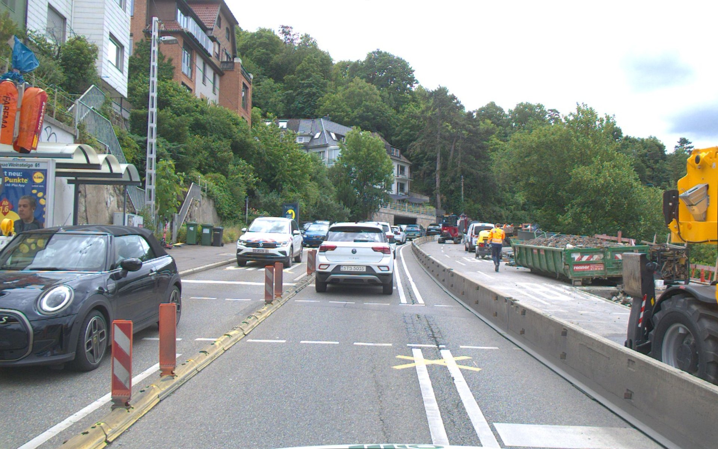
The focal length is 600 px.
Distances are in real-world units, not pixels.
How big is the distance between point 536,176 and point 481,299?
110 ft

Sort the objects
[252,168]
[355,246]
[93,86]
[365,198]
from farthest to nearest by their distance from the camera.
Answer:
[365,198] > [252,168] > [93,86] > [355,246]

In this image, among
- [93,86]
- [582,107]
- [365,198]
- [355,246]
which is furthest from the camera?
[365,198]

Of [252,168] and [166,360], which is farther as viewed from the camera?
[252,168]

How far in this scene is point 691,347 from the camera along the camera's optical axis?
519cm

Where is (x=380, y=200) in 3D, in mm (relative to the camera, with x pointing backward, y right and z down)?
(-77185, 2045, -2490)

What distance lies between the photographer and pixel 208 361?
6.50m

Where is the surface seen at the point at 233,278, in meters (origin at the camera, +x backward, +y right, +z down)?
(-16.43, -3.58, 1.50)

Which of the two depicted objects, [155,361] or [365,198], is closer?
[155,361]

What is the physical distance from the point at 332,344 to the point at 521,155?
36.4m

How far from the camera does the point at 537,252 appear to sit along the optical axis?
20.4 metres

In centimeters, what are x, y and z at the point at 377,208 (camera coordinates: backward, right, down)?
(-7421, 150, -148)

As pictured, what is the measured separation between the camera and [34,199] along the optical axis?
12357 millimetres

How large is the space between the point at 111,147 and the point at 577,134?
29.3m

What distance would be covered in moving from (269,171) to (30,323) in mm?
44952

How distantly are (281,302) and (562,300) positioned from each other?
21.1 ft

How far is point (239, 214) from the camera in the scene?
134 feet

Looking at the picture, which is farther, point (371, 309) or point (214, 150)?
point (214, 150)

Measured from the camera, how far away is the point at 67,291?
6.29 metres

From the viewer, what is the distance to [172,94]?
4338 cm

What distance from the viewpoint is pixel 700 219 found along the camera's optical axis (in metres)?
6.23

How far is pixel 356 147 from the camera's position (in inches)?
2940

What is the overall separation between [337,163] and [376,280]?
63524mm
